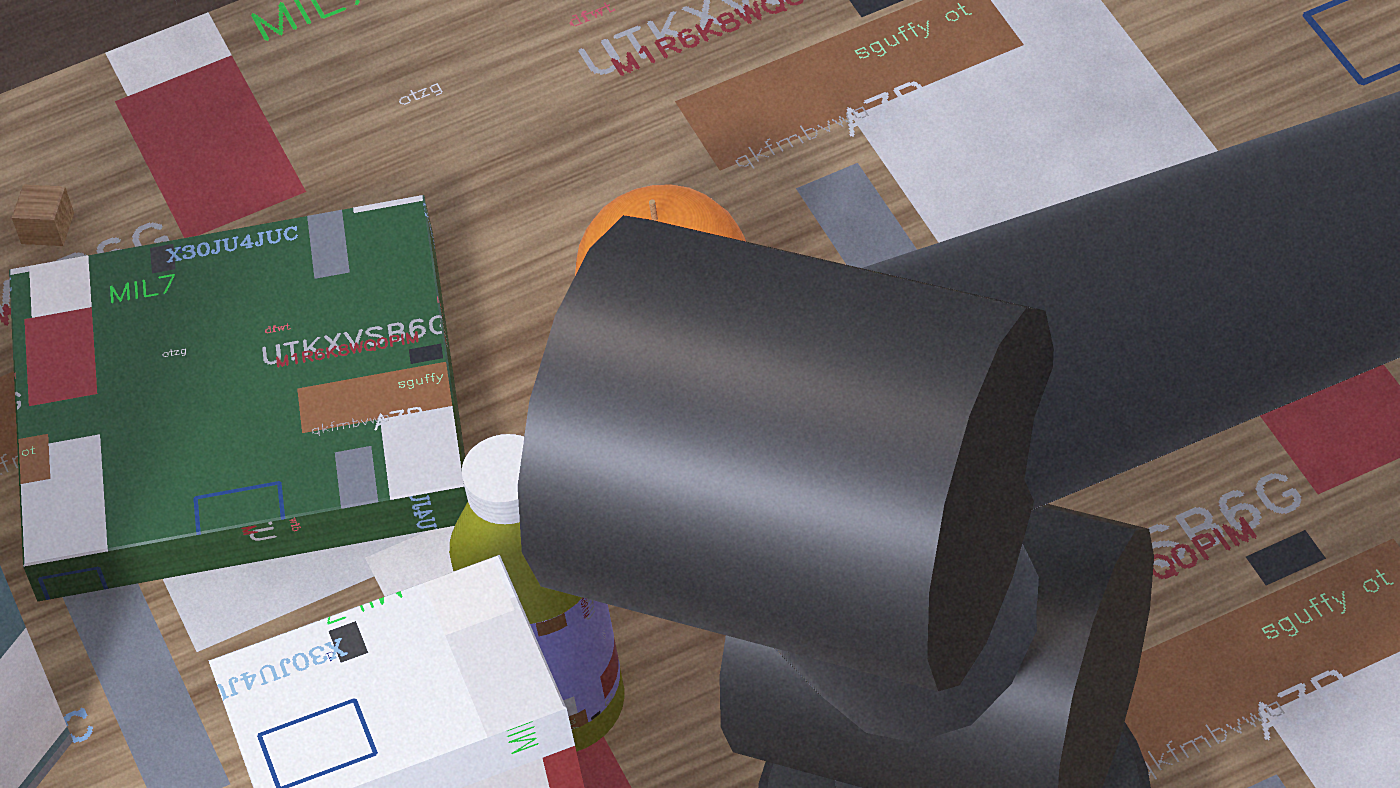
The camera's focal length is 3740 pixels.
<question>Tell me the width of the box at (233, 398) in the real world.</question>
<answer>Approximately 0.6 feet.</answer>
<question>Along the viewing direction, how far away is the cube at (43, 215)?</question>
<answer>Approximately 5.2 feet.</answer>
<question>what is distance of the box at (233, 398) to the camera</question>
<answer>Approximately 4.9 feet.</answer>
